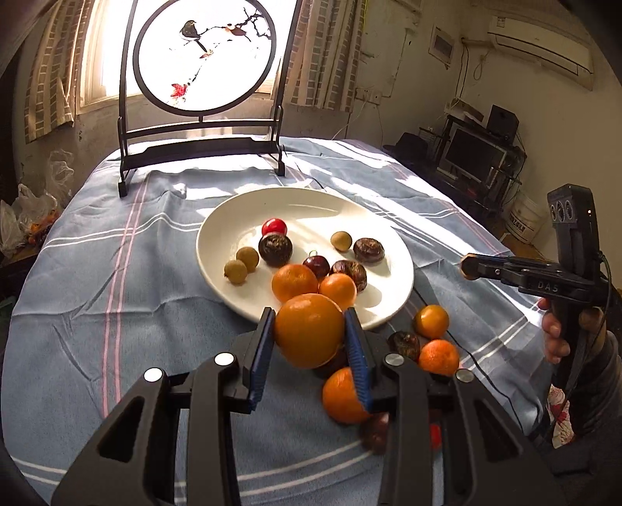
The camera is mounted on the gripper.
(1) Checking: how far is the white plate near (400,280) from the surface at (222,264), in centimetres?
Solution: about 20.3 centimetres
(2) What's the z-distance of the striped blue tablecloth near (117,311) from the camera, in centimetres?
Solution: about 18.2 centimetres
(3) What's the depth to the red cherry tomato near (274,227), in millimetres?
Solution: about 286 millimetres
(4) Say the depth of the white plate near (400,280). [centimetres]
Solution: about 26.3 centimetres
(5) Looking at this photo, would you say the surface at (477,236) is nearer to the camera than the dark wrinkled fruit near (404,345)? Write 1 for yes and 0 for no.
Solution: 0
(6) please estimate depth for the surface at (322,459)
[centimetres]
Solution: about 13.0 centimetres
